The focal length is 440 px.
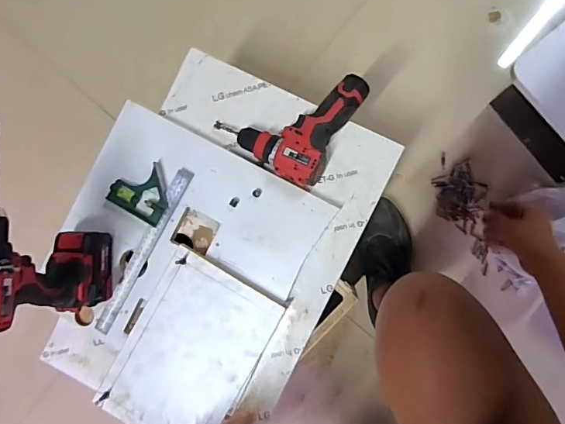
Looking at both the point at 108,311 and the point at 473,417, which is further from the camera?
the point at 108,311

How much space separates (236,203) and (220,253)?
0.281ft

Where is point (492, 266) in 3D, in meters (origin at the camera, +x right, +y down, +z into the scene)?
(0.429, 0.111, 0.872)

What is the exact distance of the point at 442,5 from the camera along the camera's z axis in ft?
2.920

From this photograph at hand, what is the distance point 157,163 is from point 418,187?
0.520 metres

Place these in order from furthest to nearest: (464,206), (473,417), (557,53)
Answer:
(464,206)
(557,53)
(473,417)

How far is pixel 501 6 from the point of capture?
2.987 feet

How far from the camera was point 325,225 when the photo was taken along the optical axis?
706 millimetres

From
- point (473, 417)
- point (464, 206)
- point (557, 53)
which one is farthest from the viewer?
point (464, 206)

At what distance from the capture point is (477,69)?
2.973ft

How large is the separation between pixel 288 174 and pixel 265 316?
22.6cm

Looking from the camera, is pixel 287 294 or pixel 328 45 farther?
pixel 328 45

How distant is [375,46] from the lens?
923mm

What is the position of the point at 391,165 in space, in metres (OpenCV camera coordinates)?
(0.178, -0.076, 0.708)

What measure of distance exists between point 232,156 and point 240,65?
1.037 feet

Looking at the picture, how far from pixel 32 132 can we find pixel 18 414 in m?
0.796

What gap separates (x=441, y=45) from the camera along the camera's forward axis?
90.1cm

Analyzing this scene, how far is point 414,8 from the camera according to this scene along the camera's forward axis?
2.939ft

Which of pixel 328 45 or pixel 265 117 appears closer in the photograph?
pixel 265 117

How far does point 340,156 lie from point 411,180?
0.839ft

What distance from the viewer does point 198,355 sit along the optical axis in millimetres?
689

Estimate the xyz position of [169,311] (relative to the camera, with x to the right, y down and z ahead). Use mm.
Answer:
(-180, 160, 699)

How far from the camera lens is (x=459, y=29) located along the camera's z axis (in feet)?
2.946
